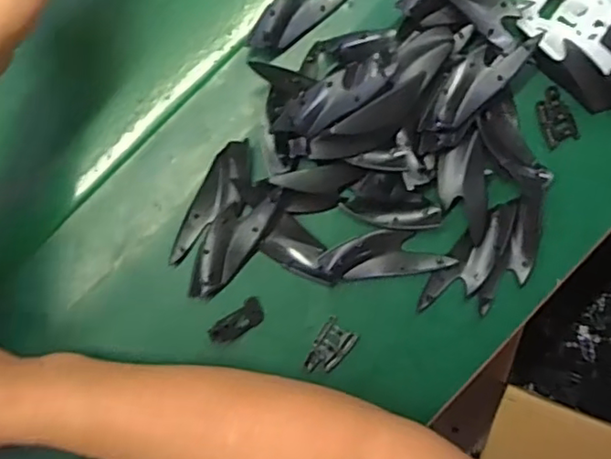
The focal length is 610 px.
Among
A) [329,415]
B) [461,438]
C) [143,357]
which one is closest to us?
[329,415]

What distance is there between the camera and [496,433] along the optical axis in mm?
742

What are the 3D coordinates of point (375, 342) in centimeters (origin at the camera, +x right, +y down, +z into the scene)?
(5.2, 8.4, 45.2)

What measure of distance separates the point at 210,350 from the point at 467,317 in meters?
0.193

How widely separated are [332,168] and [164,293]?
0.153 metres

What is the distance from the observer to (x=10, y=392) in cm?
37.6

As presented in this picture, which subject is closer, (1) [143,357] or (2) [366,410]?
(2) [366,410]

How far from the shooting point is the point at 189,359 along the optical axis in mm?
439

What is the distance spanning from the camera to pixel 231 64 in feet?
1.519

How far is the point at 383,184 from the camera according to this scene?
1.439ft

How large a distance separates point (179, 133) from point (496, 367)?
50.6 centimetres

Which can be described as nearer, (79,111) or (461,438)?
(79,111)

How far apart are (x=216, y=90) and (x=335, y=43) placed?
96 millimetres

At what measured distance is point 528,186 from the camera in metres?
0.454

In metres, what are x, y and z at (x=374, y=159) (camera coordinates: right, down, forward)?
(0.050, -0.050, 0.436)

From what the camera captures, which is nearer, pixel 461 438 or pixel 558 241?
pixel 558 241

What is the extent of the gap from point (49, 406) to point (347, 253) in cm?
22.3

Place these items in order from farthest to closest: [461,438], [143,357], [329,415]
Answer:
[461,438]
[143,357]
[329,415]

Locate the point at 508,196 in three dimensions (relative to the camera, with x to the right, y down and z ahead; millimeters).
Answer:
(155, -25, 463)

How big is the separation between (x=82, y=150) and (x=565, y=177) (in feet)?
1.237

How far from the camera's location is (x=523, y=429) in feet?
2.432

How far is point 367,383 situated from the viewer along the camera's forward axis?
0.448 meters

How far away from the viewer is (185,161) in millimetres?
453
